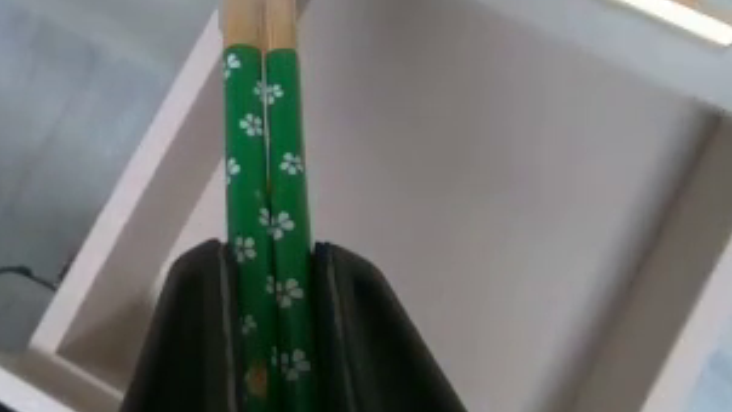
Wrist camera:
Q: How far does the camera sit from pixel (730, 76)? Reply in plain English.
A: 465 millimeters.
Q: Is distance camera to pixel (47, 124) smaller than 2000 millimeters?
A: yep
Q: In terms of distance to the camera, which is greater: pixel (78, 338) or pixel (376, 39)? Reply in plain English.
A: My answer is pixel (376, 39).
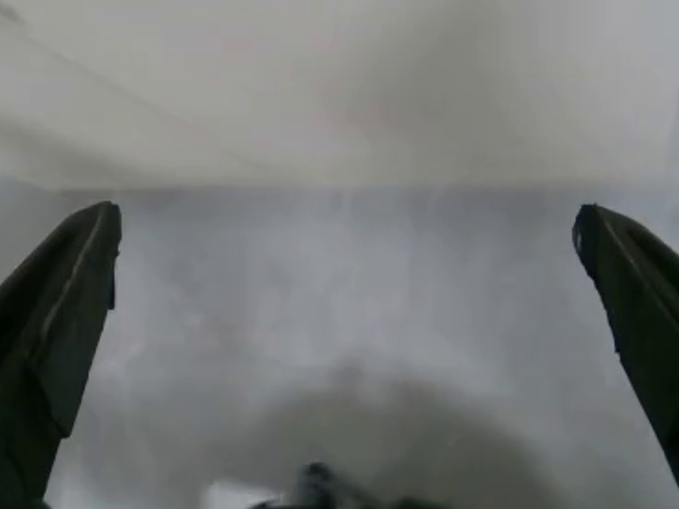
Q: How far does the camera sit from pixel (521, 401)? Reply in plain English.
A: 700 millimeters.
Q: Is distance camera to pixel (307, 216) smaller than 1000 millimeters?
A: yep
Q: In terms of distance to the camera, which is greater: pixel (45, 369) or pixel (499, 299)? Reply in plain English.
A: My answer is pixel (499, 299).
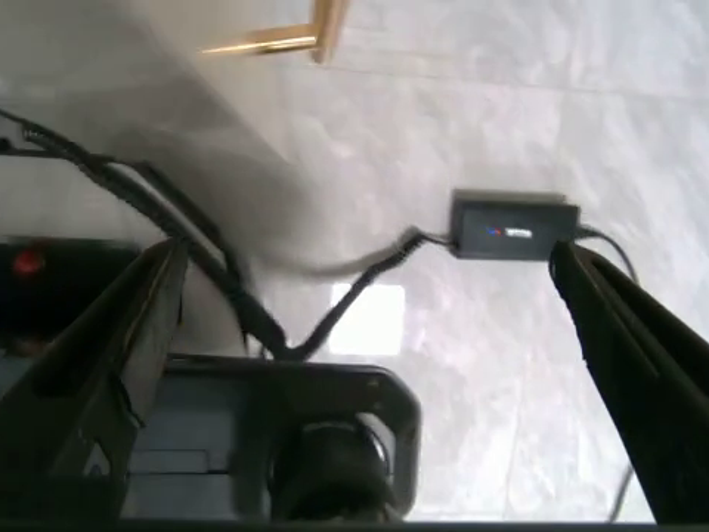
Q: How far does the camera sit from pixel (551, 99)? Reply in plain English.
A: 828 millimeters.
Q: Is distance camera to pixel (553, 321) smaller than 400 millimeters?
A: nope
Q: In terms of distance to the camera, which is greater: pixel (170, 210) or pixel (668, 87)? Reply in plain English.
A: My answer is pixel (668, 87).
